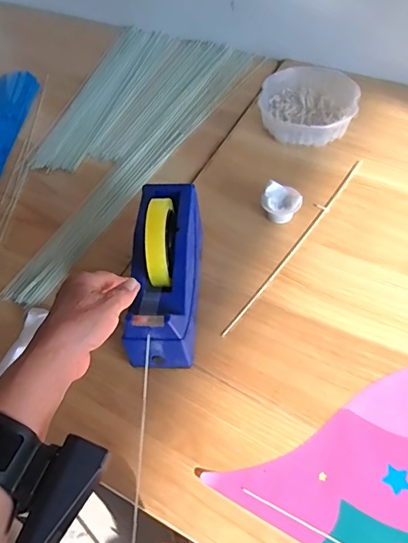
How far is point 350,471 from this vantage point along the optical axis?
428mm

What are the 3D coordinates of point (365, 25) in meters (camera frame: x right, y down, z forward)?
(0.288, -0.439, 0.786)

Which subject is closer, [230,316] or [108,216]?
[230,316]

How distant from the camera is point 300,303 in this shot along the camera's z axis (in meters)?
0.55

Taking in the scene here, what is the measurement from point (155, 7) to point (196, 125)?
76.0 cm

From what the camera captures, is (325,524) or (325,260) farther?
(325,260)

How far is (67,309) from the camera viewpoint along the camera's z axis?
0.34m

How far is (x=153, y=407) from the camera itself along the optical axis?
18.47 inches

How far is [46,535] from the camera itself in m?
0.27

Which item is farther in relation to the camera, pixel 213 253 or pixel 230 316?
pixel 213 253

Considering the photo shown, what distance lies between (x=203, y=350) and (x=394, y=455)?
0.729 feet

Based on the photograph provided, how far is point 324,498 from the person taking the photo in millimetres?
417

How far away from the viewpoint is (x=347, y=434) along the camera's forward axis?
1.474ft

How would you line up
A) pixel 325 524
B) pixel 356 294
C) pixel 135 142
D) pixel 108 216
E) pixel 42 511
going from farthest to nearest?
1. pixel 135 142
2. pixel 108 216
3. pixel 356 294
4. pixel 325 524
5. pixel 42 511

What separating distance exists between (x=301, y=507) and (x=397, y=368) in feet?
0.59

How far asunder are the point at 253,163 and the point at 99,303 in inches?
16.65

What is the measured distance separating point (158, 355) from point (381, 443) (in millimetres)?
242

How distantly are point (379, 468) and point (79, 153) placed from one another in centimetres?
62.2

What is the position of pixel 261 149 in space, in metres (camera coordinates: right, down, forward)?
(0.092, -0.198, 0.715)

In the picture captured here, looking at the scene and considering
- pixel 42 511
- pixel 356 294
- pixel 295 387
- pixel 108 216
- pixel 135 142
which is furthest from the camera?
pixel 135 142

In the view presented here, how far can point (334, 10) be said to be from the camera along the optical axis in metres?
0.80

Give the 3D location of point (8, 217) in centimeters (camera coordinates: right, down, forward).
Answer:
(-29.4, -8.1, 66.4)

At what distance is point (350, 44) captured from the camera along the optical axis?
32.12 inches
